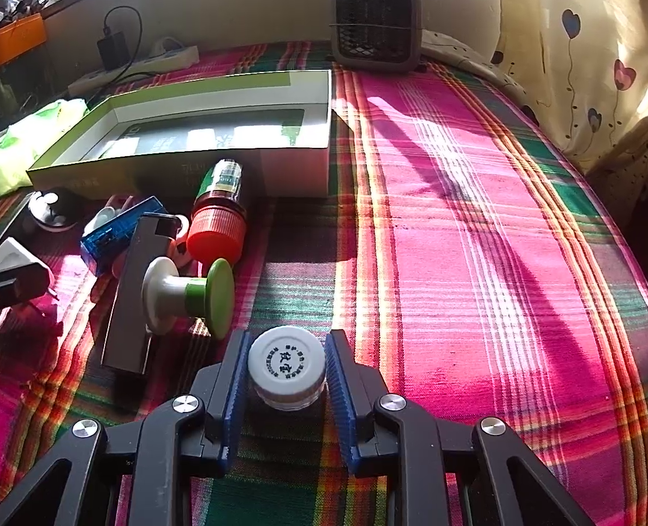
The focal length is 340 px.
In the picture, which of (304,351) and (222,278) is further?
(222,278)

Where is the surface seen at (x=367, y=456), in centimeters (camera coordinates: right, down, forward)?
(1.1, 4.5, 6.8)

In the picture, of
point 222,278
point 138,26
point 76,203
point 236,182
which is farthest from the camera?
point 138,26

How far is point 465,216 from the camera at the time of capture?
7.53 inches

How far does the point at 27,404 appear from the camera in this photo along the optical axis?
0.105m

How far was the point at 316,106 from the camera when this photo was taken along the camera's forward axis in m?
0.289

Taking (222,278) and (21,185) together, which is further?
(21,185)

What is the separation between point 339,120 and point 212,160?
14.0cm

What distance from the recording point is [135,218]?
157 mm

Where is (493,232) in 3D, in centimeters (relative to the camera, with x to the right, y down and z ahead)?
(10.1, -1.7, 18.1)

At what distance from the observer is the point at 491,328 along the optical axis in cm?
14.1

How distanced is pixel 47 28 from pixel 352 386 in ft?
2.858

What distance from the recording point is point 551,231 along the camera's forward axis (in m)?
0.184

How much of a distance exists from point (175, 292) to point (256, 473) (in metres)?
0.077

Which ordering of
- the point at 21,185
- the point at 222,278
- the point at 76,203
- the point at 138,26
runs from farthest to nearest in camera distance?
the point at 138,26 → the point at 21,185 → the point at 76,203 → the point at 222,278

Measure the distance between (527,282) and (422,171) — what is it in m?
0.106

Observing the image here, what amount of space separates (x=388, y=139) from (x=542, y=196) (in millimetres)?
130

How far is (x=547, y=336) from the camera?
0.136m

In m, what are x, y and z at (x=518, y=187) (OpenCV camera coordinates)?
(0.145, -0.054, 0.214)

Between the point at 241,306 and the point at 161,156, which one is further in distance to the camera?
the point at 161,156

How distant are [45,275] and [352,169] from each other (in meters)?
0.201

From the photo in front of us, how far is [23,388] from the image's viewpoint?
0.110 m

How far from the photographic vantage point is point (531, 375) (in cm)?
12.4
